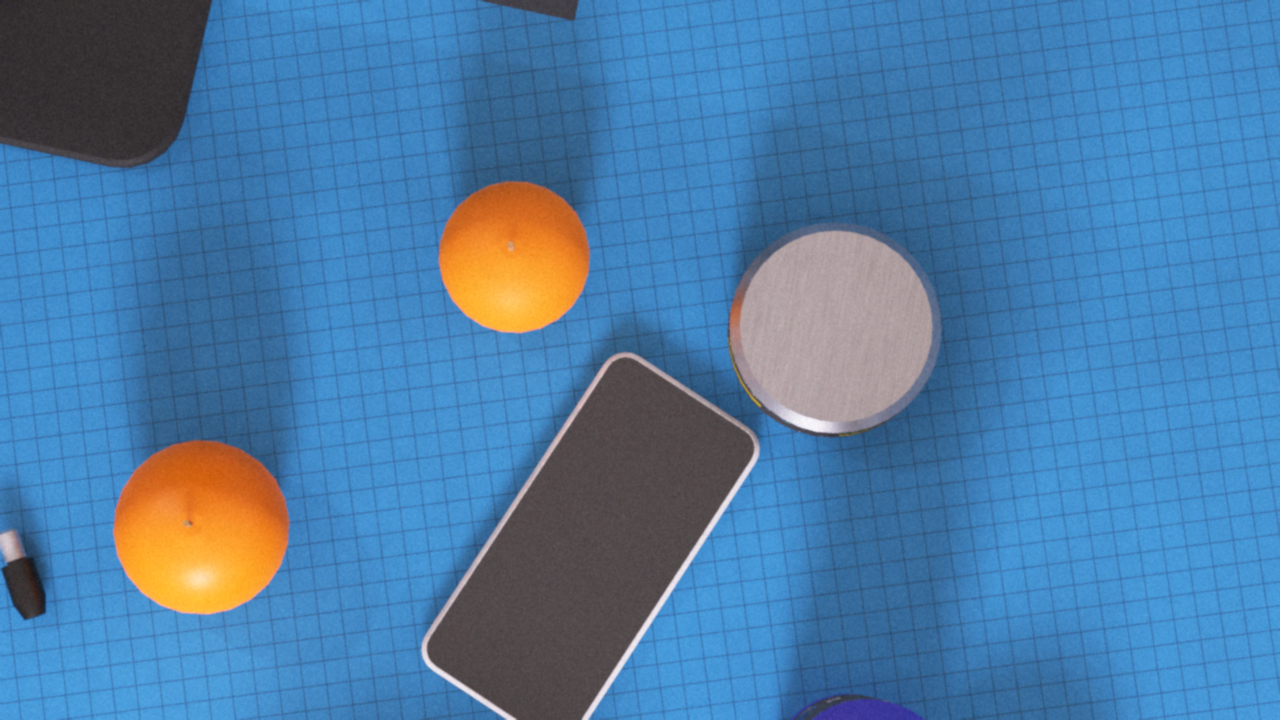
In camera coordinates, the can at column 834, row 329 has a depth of 46.4 inches.
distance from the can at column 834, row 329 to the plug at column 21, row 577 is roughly 13.5 inches
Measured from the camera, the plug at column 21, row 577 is 46.8 inches away.
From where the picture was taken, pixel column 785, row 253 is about 46.5 inches away.
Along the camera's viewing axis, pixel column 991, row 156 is 48.0 inches out.
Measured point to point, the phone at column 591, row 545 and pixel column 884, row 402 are 5.2 inches apart.
